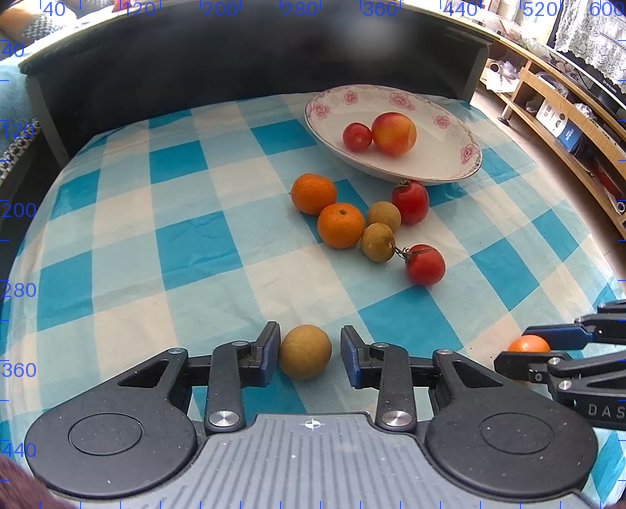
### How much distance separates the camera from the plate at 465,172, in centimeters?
22.7

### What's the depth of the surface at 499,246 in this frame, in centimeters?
22.2

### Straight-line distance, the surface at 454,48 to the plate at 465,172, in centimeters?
25.2

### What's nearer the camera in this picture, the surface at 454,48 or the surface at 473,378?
surface at 473,378

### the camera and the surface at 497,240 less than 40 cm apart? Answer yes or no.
yes

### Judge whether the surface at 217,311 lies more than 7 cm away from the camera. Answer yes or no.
yes

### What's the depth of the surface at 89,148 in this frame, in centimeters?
25.4

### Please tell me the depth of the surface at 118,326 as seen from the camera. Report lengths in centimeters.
15.4

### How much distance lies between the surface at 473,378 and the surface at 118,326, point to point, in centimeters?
19.2

